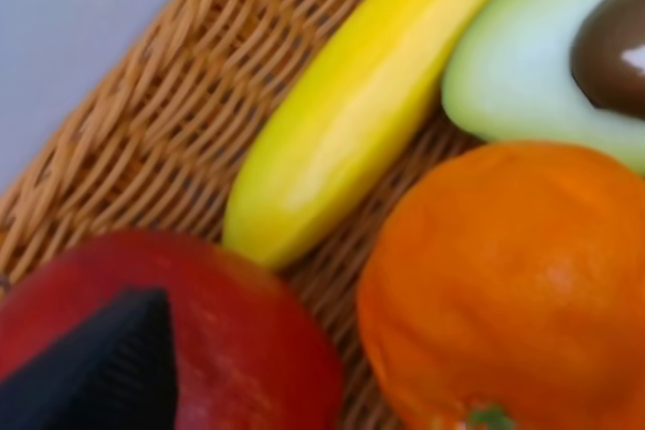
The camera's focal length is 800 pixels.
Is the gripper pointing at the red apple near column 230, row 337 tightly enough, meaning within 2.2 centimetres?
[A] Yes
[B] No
[B]
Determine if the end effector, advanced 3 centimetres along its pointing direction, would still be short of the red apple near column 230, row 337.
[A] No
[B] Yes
[A]
